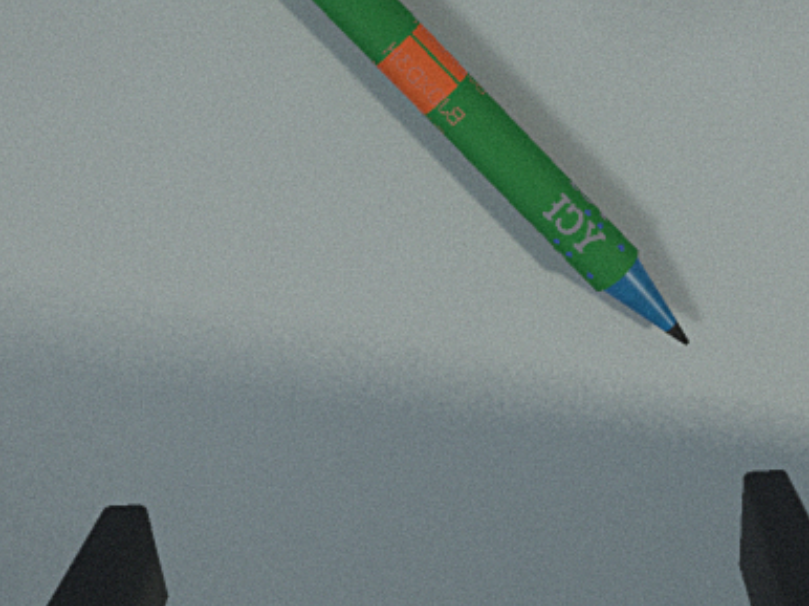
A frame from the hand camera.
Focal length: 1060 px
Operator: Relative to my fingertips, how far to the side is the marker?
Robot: 0.4 cm to the left
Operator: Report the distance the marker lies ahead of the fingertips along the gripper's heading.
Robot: 11.9 cm
